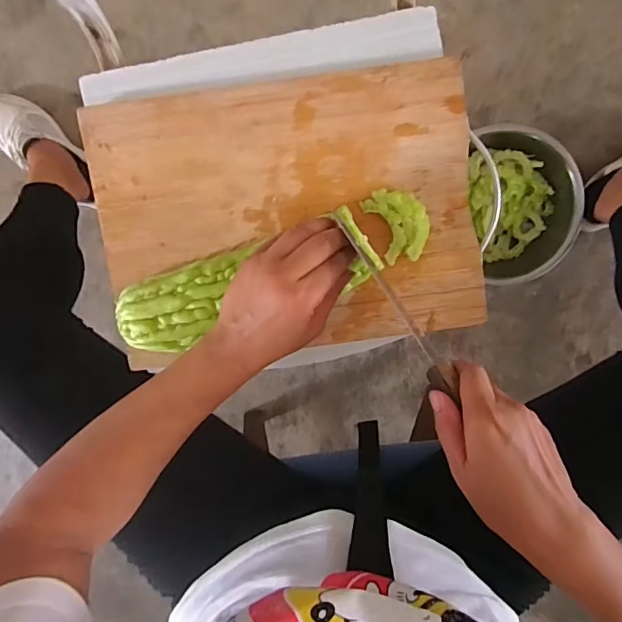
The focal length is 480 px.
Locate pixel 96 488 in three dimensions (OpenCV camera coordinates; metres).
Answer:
(-0.153, 0.128, 0.365)

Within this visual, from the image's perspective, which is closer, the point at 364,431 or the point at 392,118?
the point at 392,118

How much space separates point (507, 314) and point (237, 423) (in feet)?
1.665

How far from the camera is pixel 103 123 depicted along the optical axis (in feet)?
1.414

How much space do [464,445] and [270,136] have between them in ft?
0.996

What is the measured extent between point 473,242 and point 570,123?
0.491 metres

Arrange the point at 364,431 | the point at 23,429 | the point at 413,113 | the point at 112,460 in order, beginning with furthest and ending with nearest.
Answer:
1. the point at 364,431
2. the point at 23,429
3. the point at 413,113
4. the point at 112,460

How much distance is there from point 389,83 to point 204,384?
29.8 centimetres

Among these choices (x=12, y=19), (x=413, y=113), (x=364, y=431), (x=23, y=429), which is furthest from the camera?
(x=12, y=19)

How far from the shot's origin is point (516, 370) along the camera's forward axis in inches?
31.20

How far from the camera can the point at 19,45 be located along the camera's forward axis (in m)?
0.820

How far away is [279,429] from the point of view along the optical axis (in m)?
0.846

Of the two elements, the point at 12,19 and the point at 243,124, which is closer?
the point at 243,124

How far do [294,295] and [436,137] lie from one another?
197 mm

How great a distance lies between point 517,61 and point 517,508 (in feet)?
2.335

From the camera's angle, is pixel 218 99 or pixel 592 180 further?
pixel 592 180

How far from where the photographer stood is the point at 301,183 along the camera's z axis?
1.403 ft

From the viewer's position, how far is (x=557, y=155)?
678mm

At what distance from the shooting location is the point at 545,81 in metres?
0.729

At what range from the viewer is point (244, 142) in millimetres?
428

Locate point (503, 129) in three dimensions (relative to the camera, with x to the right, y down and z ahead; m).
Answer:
(0.287, -0.271, 0.674)

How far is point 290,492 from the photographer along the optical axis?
0.522 m

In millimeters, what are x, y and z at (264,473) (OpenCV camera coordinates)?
(-48, 176, 531)
